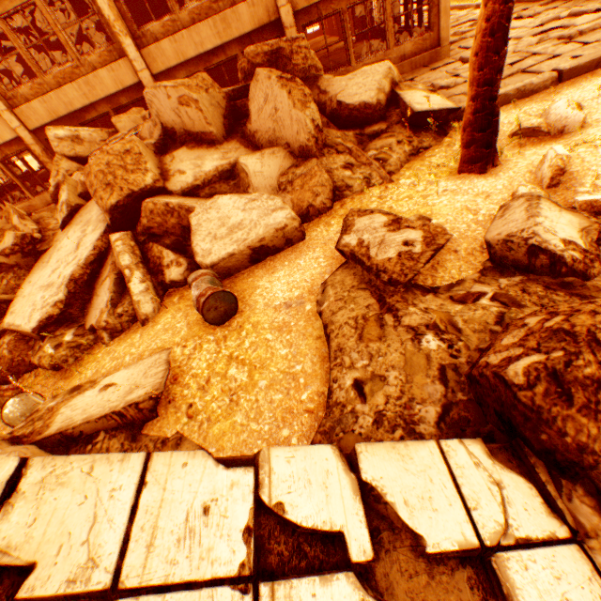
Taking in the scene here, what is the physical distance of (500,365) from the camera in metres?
2.07

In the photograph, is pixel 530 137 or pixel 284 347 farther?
pixel 530 137

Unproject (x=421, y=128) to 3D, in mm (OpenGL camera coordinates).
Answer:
(2762, 3945, -6879)

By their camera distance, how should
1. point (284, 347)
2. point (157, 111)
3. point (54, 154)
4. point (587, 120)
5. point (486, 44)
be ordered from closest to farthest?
1. point (284, 347)
2. point (486, 44)
3. point (587, 120)
4. point (157, 111)
5. point (54, 154)

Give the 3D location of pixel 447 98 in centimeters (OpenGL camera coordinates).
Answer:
(381, 524, -778)

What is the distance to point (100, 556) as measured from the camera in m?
1.25

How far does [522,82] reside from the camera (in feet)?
22.6

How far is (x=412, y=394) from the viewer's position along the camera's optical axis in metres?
2.61

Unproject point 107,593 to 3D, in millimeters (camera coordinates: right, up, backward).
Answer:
(-769, -1169, -1197)

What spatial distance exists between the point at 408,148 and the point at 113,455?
721 centimetres

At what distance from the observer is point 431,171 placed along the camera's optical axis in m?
5.79

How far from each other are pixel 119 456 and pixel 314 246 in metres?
4.02

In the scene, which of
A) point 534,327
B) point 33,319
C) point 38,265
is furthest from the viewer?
point 38,265

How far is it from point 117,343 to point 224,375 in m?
2.81

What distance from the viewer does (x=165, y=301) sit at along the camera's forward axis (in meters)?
5.48

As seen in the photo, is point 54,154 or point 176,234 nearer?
point 176,234

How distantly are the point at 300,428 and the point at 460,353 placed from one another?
1679mm

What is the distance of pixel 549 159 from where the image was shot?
393 cm

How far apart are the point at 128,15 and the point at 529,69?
37.7ft

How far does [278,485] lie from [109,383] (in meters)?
3.57

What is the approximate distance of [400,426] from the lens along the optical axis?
2.47 meters

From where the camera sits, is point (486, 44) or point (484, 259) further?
point (486, 44)

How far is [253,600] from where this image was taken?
4.05 feet
